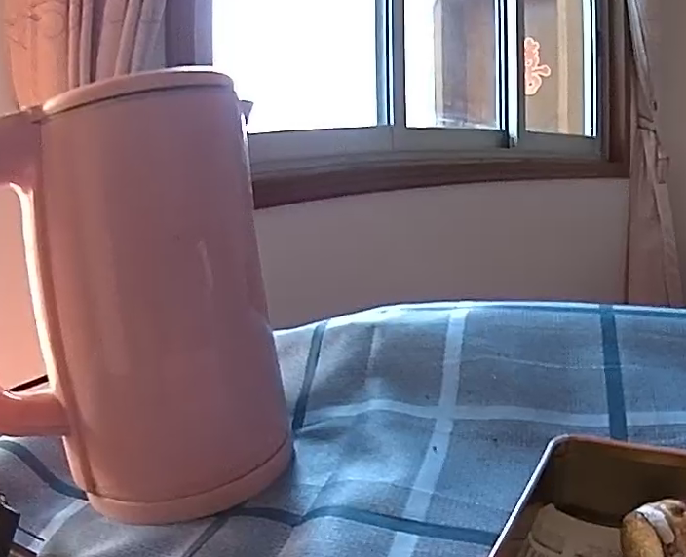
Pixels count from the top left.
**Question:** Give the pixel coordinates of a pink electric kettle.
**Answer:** (138, 316)

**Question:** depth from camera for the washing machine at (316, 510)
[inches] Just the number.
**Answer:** no washing machine visible

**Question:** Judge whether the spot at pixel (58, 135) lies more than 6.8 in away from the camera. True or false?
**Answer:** true

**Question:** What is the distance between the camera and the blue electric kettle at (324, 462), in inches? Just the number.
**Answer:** no blue electric kettle in view

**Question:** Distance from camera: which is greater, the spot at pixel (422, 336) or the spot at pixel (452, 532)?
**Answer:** spot at pixel (422, 336)

